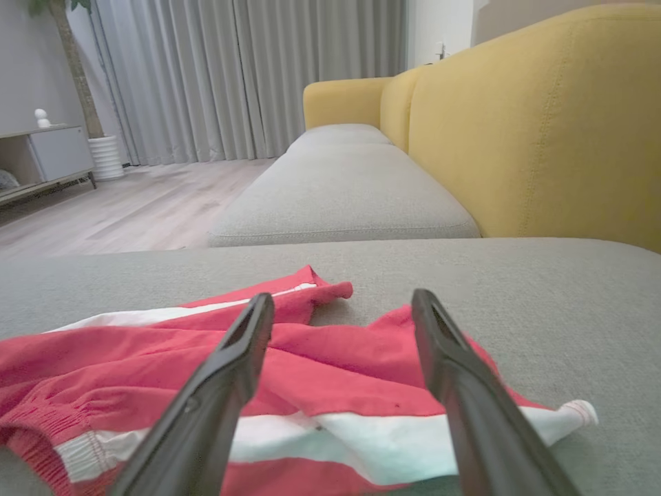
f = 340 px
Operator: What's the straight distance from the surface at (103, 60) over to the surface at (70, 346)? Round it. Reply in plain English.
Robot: Roughly 437cm.
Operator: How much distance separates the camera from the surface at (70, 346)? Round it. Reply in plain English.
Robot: 23cm.
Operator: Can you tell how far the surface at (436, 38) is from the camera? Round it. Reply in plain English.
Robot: Its depth is about 227cm.
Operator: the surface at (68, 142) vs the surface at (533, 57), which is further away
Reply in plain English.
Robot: The surface at (68, 142) is further away.
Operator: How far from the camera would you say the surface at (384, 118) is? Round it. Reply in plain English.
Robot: Looks like 241cm.
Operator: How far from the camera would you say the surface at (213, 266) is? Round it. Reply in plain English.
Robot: Roughly 42cm from the viewpoint.
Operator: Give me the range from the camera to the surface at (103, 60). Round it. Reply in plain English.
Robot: Roughly 353cm from the viewpoint.
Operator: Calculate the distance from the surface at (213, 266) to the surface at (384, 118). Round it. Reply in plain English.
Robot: 225cm or so.
